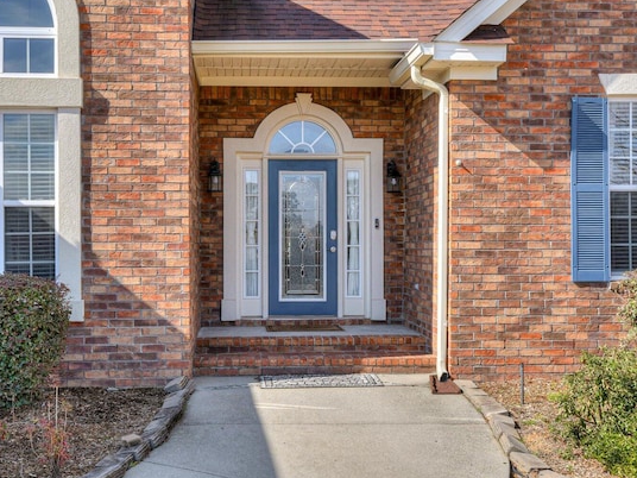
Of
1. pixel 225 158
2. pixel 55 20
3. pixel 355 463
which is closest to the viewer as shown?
pixel 355 463

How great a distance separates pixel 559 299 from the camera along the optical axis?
6.59 m

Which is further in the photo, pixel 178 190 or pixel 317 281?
pixel 317 281

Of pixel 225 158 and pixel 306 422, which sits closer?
pixel 306 422

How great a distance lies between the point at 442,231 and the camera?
21.3 ft

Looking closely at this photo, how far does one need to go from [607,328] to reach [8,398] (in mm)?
5748

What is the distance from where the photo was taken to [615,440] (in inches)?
172

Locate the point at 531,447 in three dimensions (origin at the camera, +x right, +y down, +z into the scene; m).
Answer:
(1.60, 1.57, 4.77)

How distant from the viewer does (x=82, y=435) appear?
4.85 meters

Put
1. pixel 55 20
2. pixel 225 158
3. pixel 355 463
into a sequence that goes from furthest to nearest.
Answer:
1. pixel 225 158
2. pixel 55 20
3. pixel 355 463

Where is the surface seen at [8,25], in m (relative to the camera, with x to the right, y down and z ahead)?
(-3.06, -2.11, 6.23)

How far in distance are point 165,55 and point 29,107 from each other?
1.43 metres

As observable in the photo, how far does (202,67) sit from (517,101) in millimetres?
3478

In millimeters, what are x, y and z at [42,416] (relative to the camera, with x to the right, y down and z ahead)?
(-2166, 1393, 4945)

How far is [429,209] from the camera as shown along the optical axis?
22.8 feet

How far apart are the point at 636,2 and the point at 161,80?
5003 mm

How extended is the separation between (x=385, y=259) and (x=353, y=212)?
2.41 feet

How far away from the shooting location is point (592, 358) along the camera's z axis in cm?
487

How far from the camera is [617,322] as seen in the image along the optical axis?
21.9ft

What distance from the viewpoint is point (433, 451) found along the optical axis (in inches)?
187

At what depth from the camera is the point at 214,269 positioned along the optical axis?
7.94 m

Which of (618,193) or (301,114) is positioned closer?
(618,193)

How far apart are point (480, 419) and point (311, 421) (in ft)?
4.74
